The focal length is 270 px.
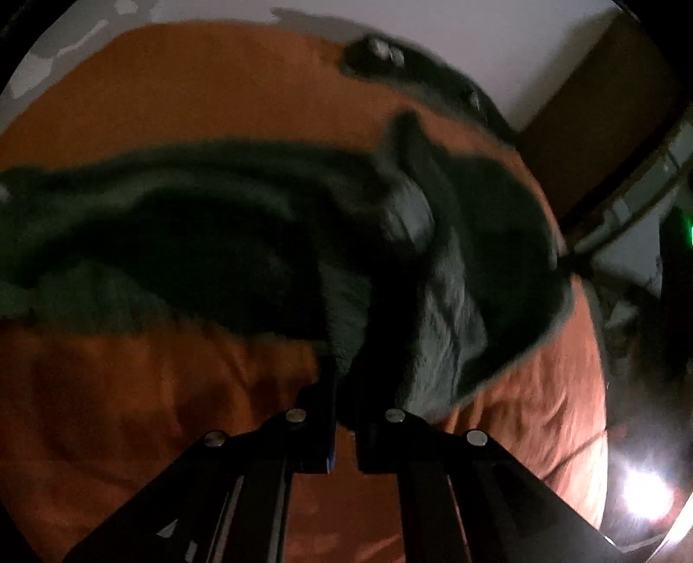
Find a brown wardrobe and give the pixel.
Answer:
(598, 108)

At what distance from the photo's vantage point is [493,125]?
0.553m

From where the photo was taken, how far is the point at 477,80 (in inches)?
28.95

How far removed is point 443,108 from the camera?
49.4 centimetres

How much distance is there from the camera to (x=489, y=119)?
0.549 meters

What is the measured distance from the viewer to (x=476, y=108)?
1.697 feet

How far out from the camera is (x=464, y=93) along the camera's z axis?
1.642 feet

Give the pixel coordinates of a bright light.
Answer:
[641, 494]

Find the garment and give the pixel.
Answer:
(433, 312)
